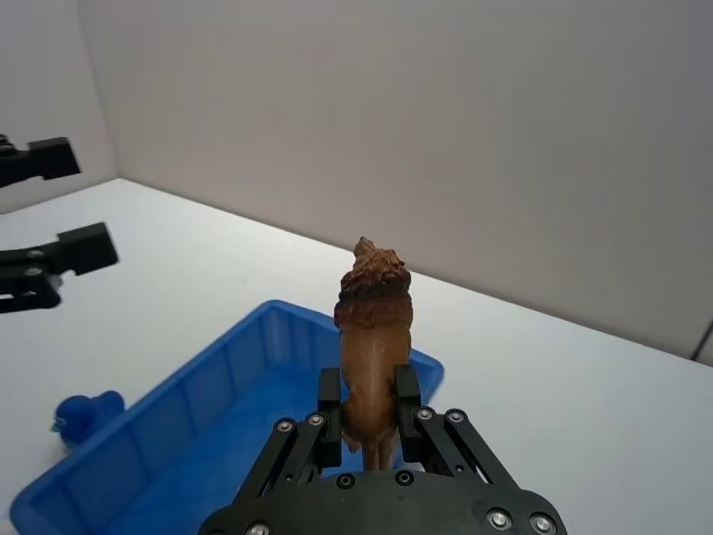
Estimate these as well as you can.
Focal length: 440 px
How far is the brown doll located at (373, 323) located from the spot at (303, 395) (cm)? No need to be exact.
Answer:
Roughly 25 centimeters
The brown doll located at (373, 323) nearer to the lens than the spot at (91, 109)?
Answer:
Yes
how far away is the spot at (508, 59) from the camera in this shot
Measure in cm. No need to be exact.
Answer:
Roughly 43 centimeters
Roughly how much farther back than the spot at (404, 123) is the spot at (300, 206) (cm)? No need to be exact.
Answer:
Roughly 15 centimeters
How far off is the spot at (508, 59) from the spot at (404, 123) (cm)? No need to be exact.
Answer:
Roughly 13 centimeters
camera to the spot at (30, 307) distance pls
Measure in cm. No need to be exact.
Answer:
Roughly 17 centimeters
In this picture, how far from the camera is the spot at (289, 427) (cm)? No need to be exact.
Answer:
Roughly 14 centimeters
